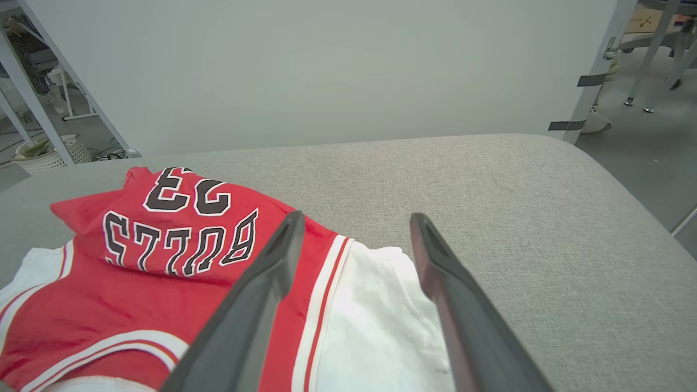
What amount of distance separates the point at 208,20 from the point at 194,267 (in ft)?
1.712

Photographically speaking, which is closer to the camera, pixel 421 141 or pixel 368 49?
pixel 421 141

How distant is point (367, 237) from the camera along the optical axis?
0.274 meters

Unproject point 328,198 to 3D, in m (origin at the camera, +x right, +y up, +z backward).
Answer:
(-0.024, -0.004, -0.327)

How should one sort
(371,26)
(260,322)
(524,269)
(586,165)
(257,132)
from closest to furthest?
(260,322)
(524,269)
(586,165)
(371,26)
(257,132)

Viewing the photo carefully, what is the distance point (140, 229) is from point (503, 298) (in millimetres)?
350

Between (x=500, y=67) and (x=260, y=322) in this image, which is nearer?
(x=260, y=322)

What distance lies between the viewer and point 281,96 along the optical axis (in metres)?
0.609

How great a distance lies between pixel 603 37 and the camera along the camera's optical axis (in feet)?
1.414

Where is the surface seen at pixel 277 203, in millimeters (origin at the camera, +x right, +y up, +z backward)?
(-79, -9, -300)

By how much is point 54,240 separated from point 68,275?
0.330ft

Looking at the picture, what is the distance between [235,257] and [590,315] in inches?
11.80

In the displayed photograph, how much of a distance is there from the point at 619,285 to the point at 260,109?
2.225ft

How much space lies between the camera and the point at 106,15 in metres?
0.546

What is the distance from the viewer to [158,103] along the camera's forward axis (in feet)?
2.240

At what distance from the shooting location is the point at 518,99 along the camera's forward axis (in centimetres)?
52.7

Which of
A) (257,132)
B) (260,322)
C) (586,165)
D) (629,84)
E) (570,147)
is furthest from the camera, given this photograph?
(629,84)

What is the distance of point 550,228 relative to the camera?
0.264 m

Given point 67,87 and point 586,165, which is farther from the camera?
point 67,87

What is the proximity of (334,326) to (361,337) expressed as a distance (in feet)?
0.074

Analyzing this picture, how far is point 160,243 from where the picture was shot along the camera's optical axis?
27.0 centimetres

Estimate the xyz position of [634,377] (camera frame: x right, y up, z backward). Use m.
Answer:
(0.193, -0.123, -0.166)

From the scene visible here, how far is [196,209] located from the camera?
0.938 feet
